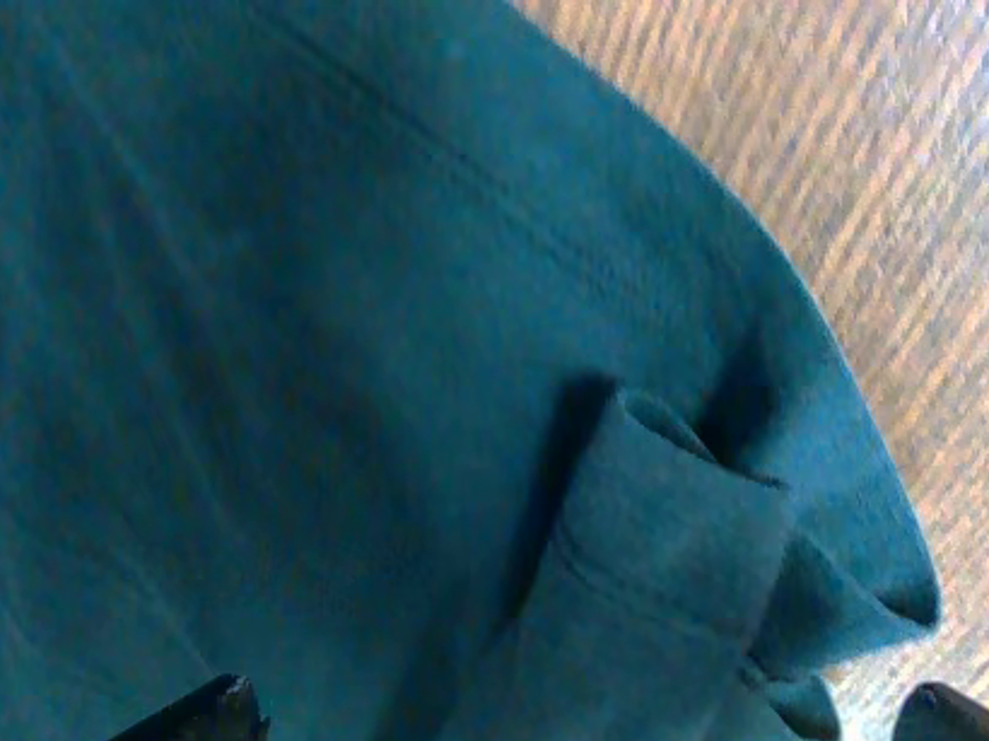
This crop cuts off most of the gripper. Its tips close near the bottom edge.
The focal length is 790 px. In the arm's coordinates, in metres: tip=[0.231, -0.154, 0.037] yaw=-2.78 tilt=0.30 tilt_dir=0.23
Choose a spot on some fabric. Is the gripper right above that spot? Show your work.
Fabric: pixel (336, 397)
Where the gripper would land: (623, 614)
Error right in the image: about -0.060 m
Error up in the image: about 0.019 m
Image right, in the arm's axes = (cos(yaw), sin(yaw)) = (cos(-2.78), sin(-2.78)) = (-0.935, -0.354)
Image up, in the arm's axes = (-sin(yaw), cos(yaw)) = (0.354, -0.935)
Move = error right * image right + error up * image up = -0.060 * (-0.935, -0.354) + 0.019 * (0.354, -0.935) = (0.063, 0.003) m
Target = tip + move = (0.231, -0.154) + (0.063, 0.003) = (0.294, -0.151) m
Length of the move = sqrt(0.063^2 + 0.003^2) = 0.063 m
Lined up (within 0.02 m)? 0.063 >= 0.02, so no
